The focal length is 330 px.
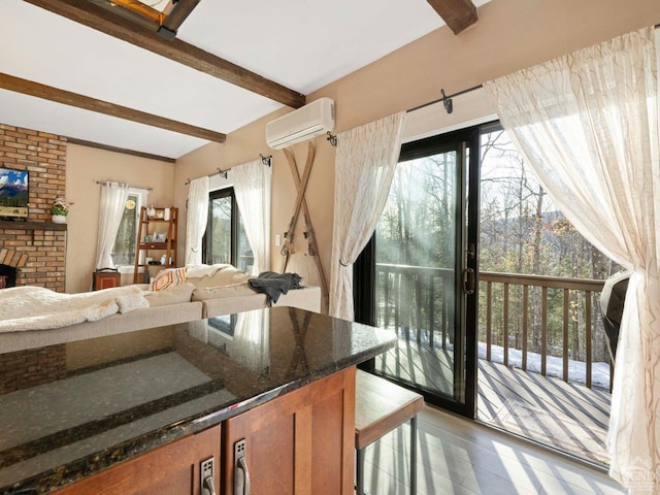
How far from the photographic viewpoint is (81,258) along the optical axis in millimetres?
4992

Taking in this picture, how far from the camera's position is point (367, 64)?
280 cm

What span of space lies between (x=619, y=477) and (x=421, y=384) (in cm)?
125

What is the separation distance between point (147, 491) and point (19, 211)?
5450mm

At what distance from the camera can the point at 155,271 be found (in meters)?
5.60

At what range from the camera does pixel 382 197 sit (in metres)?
2.57

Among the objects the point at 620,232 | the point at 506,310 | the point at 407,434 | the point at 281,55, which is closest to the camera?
the point at 620,232

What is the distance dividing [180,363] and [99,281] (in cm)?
513

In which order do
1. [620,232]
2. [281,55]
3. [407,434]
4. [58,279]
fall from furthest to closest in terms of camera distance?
[58,279] > [281,55] > [407,434] > [620,232]

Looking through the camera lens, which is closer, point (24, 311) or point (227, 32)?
point (24, 311)

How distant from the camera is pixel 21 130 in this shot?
172 inches

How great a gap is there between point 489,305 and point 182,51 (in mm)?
3562

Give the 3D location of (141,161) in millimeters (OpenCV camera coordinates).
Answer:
(-3209, -1468, 5566)

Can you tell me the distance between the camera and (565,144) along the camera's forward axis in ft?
5.66

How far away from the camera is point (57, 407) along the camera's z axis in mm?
565

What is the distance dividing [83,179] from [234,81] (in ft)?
11.8

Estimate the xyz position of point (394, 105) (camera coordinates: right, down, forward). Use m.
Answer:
(0.51, -1.13, 2.59)

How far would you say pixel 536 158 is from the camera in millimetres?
1824

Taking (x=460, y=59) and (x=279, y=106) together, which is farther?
(x=279, y=106)

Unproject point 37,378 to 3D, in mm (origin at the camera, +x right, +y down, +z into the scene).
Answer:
(-610, 275, 682)

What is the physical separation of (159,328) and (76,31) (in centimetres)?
260

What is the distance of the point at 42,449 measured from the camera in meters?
0.45

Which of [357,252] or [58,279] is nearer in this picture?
[357,252]
